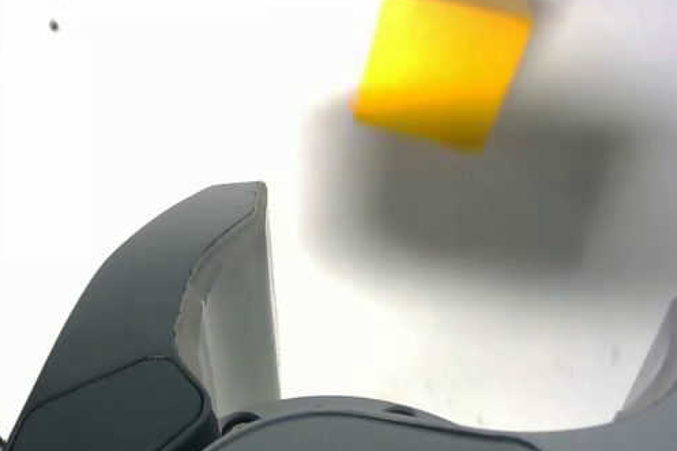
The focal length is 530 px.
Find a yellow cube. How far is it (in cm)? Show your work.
Pixel: (451, 37)
Opposite edges: (375, 37), (510, 79)
Size in pixels = sqrt((510 - 375)^2 + (79 - 37)^2) = 141 px
True size ≈ 3.8 cm
Depth = focal length * true size / size in pixels = 530 * 3.8 / 141 = 14.3 cm
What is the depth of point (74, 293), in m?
0.321
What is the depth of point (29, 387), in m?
0.399
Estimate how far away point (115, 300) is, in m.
0.087
